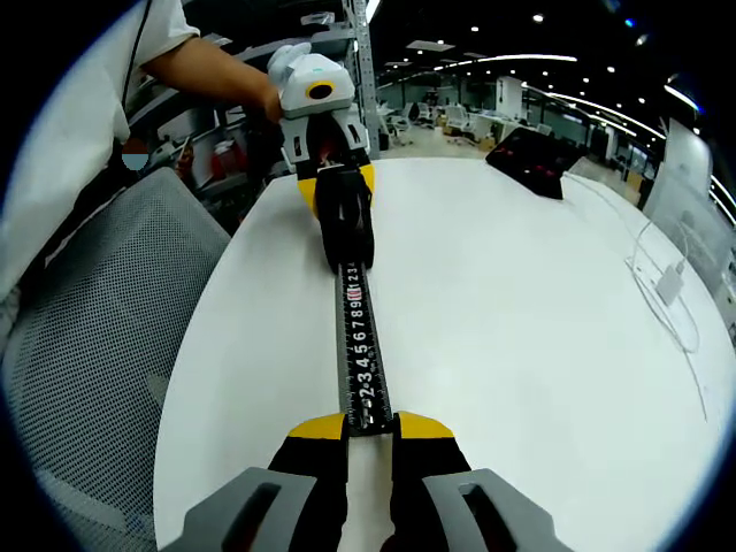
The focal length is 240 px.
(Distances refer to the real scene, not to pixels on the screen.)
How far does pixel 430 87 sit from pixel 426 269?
5.653m

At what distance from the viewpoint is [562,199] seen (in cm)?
35.2

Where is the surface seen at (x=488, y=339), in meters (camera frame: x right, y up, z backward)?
(0.085, -0.035, -0.162)

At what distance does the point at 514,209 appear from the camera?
305 mm

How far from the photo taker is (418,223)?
0.277 m

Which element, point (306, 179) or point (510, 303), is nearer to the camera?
point (510, 303)

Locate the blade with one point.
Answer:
[358,351]

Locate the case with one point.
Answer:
(343,222)

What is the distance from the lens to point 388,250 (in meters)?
0.242

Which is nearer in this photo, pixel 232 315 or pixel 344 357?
pixel 344 357

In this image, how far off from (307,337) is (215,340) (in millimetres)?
85

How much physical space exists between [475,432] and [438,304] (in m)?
0.103

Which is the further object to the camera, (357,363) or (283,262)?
(283,262)

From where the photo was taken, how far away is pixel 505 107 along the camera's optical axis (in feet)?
10.827

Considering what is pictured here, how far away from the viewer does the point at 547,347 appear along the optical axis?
14.9 cm

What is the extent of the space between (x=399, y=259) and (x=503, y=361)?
132mm

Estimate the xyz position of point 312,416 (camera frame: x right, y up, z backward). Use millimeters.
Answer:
(-36, -76, -131)

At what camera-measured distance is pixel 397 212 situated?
0.986 feet

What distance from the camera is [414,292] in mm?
199
